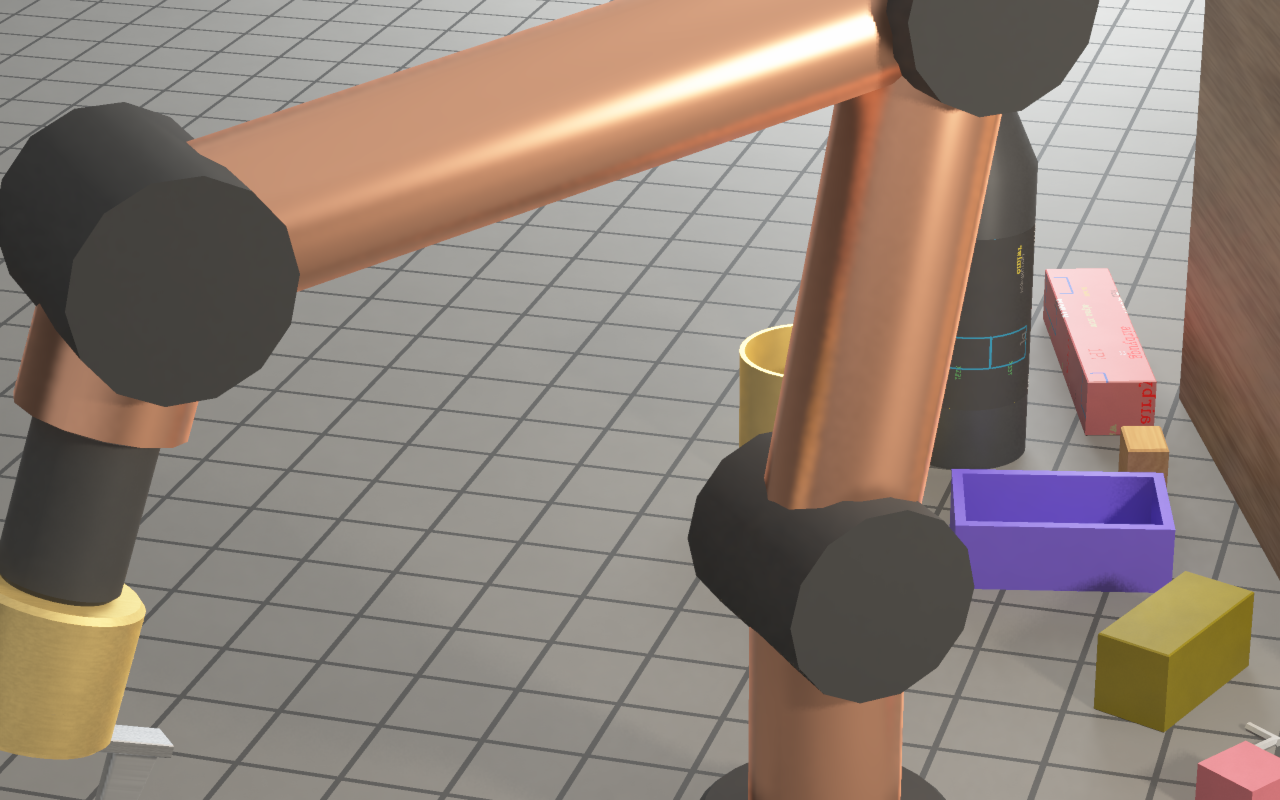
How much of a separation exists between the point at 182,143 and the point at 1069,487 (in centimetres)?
74.1

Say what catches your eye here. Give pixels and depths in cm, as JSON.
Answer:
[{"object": "box", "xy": [1098, 351], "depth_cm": 199.5}]

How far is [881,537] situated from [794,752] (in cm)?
12.3

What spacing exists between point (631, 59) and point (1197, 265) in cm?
77.2

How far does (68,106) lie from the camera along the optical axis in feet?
8.495

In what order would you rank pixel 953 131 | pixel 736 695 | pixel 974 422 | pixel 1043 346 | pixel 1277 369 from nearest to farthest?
pixel 953 131
pixel 736 695
pixel 1277 369
pixel 974 422
pixel 1043 346

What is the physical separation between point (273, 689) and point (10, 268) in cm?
45.8

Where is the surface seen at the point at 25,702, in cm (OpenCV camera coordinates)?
(-24.3, 12.0, 124.5)

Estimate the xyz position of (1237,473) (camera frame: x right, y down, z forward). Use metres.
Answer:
(0.355, 0.044, 1.871)

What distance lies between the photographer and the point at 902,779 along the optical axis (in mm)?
1512

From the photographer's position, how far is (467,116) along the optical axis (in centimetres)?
124.9

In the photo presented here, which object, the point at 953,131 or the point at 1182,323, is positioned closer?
the point at 953,131

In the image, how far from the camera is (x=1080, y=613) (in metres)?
1.745

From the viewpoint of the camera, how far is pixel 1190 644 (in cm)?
162.0

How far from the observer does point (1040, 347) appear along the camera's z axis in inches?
82.63

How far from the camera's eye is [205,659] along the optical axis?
1.704 meters

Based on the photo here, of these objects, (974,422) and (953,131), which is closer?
(953,131)

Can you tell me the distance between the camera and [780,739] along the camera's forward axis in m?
1.439
